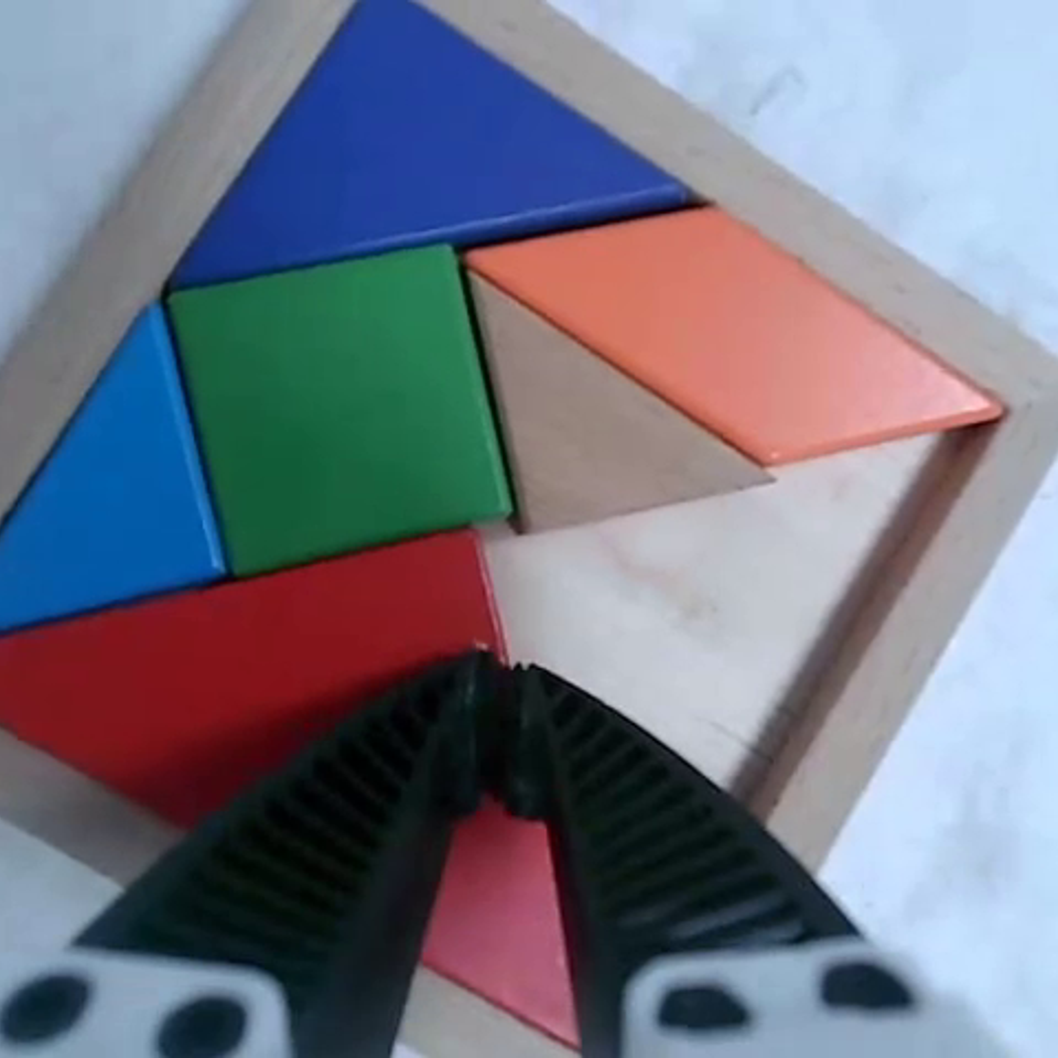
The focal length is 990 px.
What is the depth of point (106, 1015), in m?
0.073
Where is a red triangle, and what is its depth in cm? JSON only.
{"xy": [223, 684], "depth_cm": 13.3}
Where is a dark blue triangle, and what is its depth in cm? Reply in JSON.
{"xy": [404, 155], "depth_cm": 13.6}
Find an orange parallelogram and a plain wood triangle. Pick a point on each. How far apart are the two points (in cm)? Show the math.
Orange parallelogram: at (730, 329), depth ≈ 14.2 cm
Plain wood triangle: at (578, 441), depth ≈ 13.8 cm
Offset in the image plane ≈ 2.7 cm
Depth offset = 14.2 - 13.8 = 0.4 cm
Straight-line distance = √(offset in the image plane² + depth offset²) = √(2.7² + 0.4²) = 2.7 cm
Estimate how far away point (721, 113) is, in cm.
15.3
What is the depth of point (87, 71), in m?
0.142
